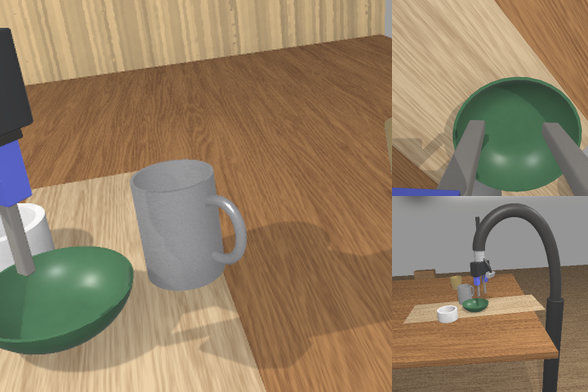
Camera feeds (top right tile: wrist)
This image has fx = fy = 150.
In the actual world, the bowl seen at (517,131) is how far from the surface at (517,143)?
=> 1.7 centimetres
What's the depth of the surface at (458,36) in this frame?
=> 17.3 centimetres
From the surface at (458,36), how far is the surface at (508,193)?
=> 23.5 centimetres
